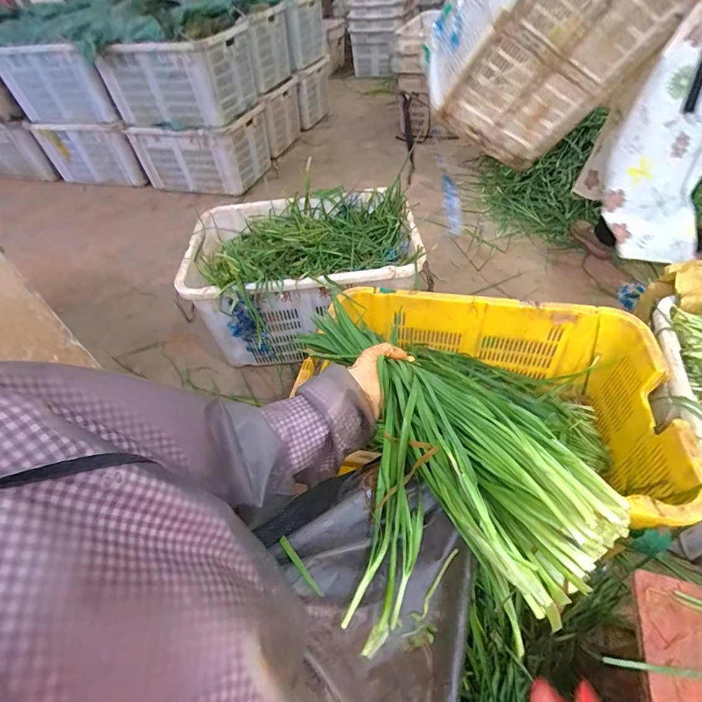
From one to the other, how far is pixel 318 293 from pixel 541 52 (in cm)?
87.4

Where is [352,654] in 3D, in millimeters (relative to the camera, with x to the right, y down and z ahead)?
(2, 317, 412)

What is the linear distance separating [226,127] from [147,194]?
0.80 metres

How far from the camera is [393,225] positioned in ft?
4.11

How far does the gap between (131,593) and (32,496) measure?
2.78 inches

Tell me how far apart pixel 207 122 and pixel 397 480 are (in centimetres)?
186.6

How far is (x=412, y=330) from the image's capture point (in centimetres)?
103.1

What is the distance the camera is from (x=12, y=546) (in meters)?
0.18

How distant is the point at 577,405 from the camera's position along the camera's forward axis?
982mm

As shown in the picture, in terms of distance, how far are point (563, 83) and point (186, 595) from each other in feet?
4.76

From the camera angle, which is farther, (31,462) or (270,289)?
(270,289)

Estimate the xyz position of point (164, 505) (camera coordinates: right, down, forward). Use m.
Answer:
(-0.116, 0.096, 0.244)

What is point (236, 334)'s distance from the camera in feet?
3.82

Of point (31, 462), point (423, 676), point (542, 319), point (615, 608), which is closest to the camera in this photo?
point (31, 462)

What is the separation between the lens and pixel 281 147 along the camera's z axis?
2397 millimetres

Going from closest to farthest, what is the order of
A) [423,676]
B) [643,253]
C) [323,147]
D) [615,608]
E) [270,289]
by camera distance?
[423,676] → [615,608] → [270,289] → [643,253] → [323,147]

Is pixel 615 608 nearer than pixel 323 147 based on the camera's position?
Yes

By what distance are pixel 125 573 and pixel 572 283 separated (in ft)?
5.49

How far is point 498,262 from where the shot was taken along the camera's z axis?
1.62m

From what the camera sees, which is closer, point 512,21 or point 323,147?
point 512,21

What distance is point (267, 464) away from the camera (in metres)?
0.41

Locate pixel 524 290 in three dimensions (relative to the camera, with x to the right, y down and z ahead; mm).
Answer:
(656, -231, 1495)

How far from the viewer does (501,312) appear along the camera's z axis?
0.93 m
